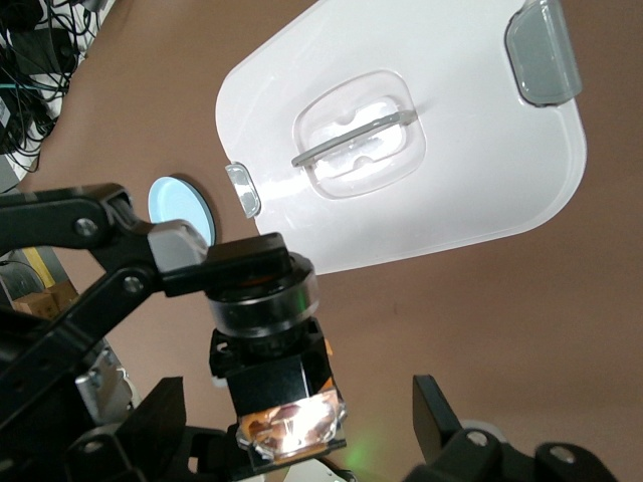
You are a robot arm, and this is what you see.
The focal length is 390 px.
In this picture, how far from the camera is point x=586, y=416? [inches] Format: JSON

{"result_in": 19.1}

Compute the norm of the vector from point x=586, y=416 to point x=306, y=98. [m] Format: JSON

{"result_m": 0.511}

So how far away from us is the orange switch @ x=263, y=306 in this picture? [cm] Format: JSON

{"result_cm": 17.9}

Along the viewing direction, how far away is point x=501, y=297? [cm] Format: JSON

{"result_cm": 49.1}

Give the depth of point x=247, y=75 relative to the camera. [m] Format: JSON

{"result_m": 0.402}

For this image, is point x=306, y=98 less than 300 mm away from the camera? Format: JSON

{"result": false}

